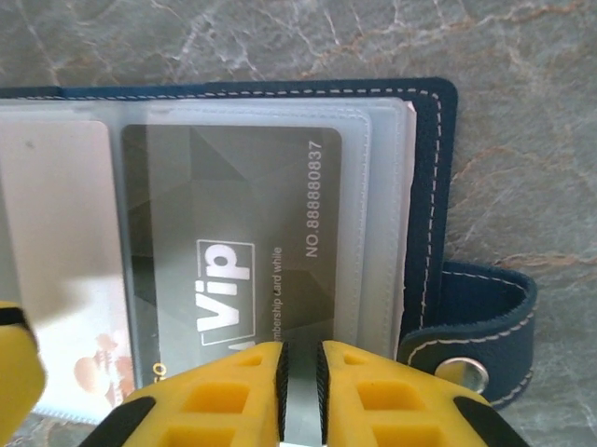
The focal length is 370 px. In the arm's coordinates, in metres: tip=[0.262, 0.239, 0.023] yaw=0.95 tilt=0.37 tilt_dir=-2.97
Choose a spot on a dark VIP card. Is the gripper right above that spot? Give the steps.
Dark VIP card: at (243, 252)
Going straight down, the gripper lands at: (304, 356)
Offset right in the image ≈ -0.015 m
Offset up in the image ≈ 0.028 m
Image right, in the arm's axes = (cos(yaw), sin(yaw)) = (cos(0.95), sin(0.95)) = (0.582, 0.813)
Image up, in the arm's axes = (-sin(yaw), cos(yaw)) = (-0.813, 0.582)
Move = offset right × image right + offset up × image up = -0.015 × (0.582, 0.813) + 0.028 × (-0.813, 0.582) = (-0.031, 0.004) m
Target = tip + move = (0.262, 0.239) + (-0.031, 0.004) = (0.231, 0.243) m
Distance to move = √((-0.031)² + 0.004²) = 0.031 m
Lined up (within 0.02 m)? 0.031 ≥ 0.02, so no
